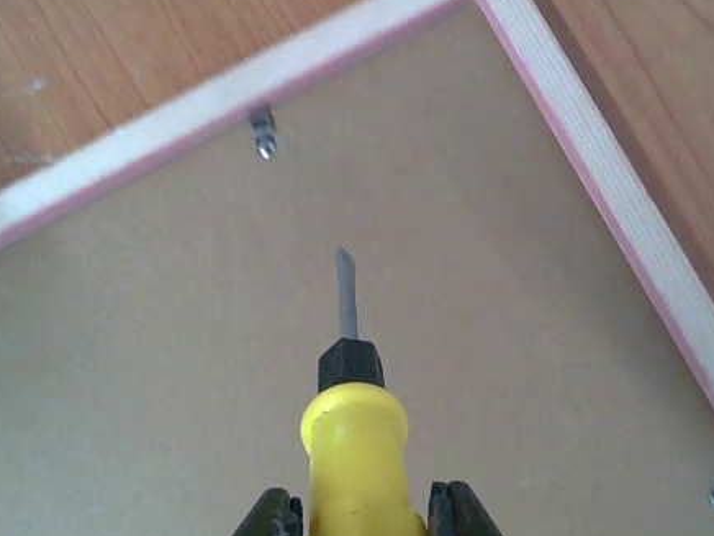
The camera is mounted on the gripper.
Estimate the distance between the camera and the surface at column 54, row 100. In meters, please.
Roughly 0.264m

i need the depth for the surface at column 67, row 174
In meters, please.
Roughly 0.251m

How do the surface at column 544, row 448 and the surface at column 329, row 515 compare, which is closer to the camera?
The surface at column 329, row 515

